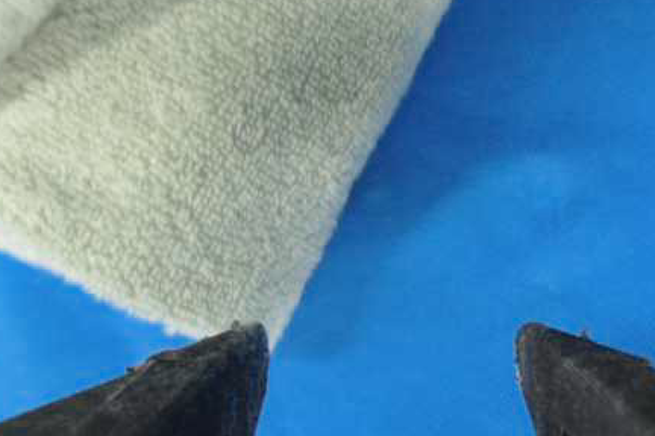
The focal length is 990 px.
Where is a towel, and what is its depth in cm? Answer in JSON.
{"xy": [167, 150], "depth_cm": 23.2}
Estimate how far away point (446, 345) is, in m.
0.280
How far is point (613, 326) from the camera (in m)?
0.280
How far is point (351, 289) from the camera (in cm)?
28.0
